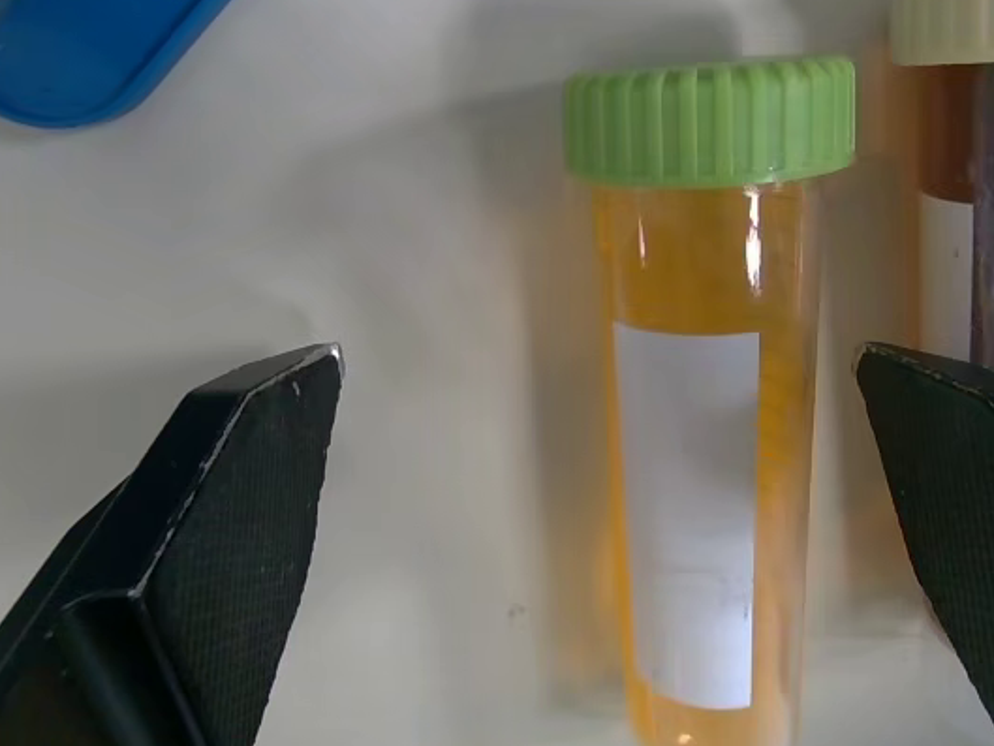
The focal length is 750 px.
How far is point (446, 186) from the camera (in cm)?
10.8
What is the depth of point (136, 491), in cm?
6.3
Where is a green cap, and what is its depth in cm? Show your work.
Pixel: (754, 123)
Edges: (567, 137), (853, 115)
Span in pixels = √((853 − 567)² + (137 − 115)²) = 287 px
True span ≈ 3.4 cm
Distance = focal length × true span / span in pixels = 750 × 3.4 / 287 = 8.9 cm
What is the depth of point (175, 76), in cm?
10.1
